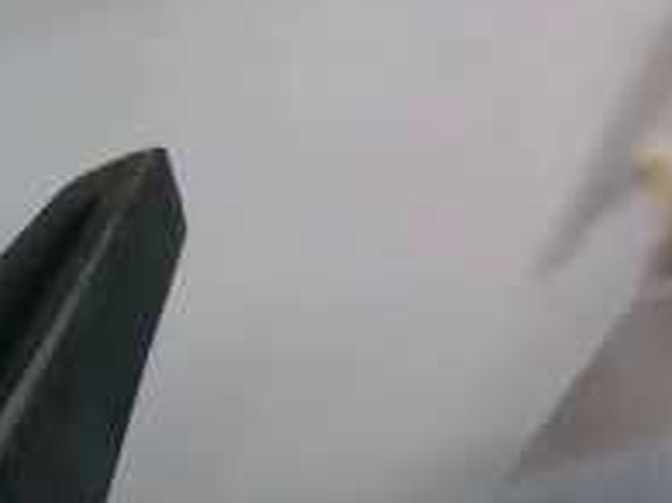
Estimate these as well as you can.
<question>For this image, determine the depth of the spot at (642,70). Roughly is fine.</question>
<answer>Maybe 13 inches.</answer>
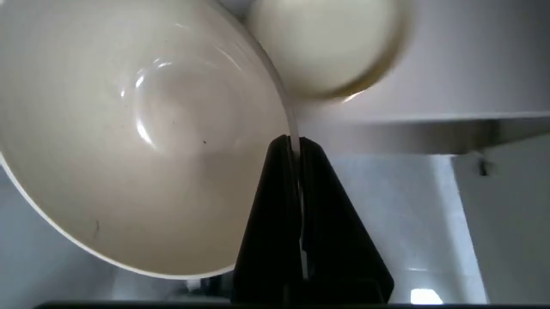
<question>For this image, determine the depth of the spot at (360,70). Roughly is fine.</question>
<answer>Maybe 10 inches.</answer>
